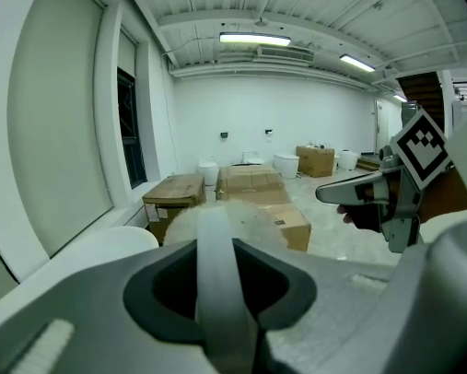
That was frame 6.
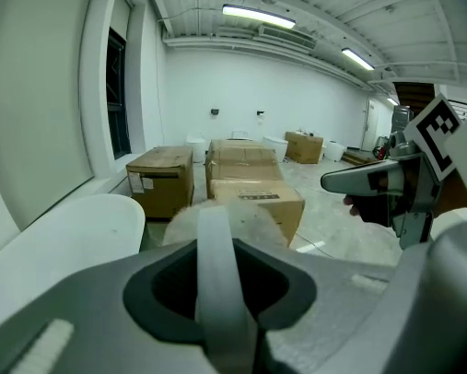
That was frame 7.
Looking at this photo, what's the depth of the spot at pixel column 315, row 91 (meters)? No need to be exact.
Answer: 2.7 meters
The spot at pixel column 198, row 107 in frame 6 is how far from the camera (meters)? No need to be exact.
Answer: 2.5 meters
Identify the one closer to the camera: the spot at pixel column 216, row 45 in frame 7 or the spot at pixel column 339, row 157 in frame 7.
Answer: the spot at pixel column 216, row 45 in frame 7
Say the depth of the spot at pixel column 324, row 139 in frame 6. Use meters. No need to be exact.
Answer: 3.1 meters
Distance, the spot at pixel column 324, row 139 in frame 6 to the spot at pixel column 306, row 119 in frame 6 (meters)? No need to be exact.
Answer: 0.7 meters
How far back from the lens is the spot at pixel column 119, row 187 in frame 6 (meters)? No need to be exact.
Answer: 0.9 meters
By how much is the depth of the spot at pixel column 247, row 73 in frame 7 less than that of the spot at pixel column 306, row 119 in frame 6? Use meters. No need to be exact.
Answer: 0.6 meters
